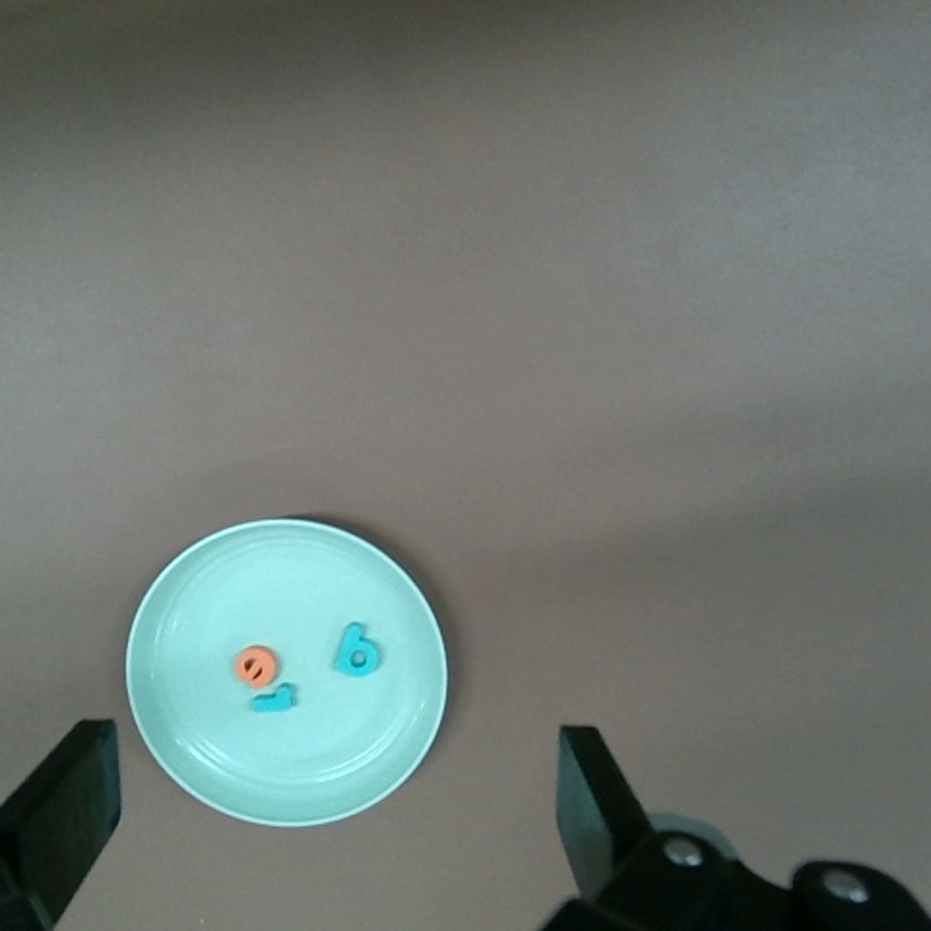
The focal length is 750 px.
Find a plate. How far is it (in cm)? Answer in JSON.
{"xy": [305, 747], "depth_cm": 49.1}
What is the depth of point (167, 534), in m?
0.479
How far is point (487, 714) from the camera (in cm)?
48.9
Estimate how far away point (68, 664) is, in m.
0.493
